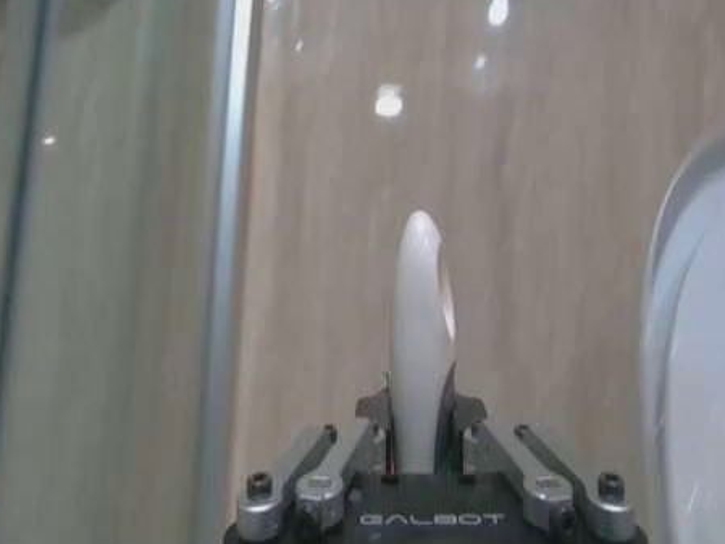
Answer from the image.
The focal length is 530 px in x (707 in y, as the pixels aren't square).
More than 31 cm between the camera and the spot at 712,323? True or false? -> true
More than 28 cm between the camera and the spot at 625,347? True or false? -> true
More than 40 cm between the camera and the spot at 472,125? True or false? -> true
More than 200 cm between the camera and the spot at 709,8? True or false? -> false
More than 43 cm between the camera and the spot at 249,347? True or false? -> true
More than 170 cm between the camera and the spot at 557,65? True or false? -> false
